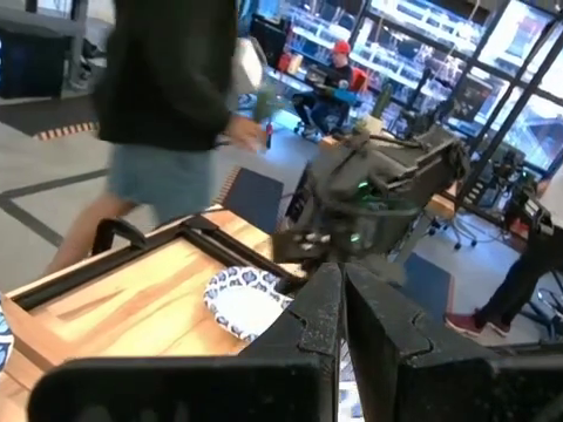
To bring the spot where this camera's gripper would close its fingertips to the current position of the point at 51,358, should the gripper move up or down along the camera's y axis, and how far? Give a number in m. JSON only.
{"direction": "down", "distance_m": 0.102}

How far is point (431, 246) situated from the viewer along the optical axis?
11.489ft

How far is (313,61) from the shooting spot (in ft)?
14.34

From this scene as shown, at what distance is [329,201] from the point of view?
16.11 inches

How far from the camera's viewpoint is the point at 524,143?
4.14 m

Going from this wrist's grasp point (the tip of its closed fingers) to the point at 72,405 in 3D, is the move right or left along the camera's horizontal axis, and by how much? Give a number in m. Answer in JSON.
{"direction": "left", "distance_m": 0.038}

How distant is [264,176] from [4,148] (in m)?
1.84

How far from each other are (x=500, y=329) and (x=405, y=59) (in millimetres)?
3117

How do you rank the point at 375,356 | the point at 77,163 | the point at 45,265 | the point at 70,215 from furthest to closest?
the point at 77,163, the point at 70,215, the point at 45,265, the point at 375,356

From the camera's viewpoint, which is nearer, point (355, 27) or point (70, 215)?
point (70, 215)

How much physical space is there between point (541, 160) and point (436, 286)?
2446 mm

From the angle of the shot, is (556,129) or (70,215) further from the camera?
(556,129)

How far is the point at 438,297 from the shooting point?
2.73 metres

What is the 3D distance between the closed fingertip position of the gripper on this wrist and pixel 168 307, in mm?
604

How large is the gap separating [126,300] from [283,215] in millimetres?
2289

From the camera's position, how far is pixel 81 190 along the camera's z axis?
2304 mm

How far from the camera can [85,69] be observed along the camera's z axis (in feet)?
12.63

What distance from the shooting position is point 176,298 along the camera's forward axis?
0.68 metres

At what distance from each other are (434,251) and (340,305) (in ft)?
11.97

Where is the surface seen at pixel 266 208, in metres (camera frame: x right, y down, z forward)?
(-0.105, -0.022, 2.905)

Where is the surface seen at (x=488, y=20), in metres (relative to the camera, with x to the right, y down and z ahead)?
(2.243, -2.066, 3.948)

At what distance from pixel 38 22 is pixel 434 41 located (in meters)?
3.80

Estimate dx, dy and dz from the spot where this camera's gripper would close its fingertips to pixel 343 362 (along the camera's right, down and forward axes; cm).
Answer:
(8.4, 23.0, 50.8)

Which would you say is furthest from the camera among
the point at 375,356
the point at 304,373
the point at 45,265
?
the point at 45,265

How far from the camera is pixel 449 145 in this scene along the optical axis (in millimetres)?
563

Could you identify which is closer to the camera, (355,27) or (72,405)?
(72,405)

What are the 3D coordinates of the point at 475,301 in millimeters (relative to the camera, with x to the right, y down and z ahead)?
(1523, 713, 2858)
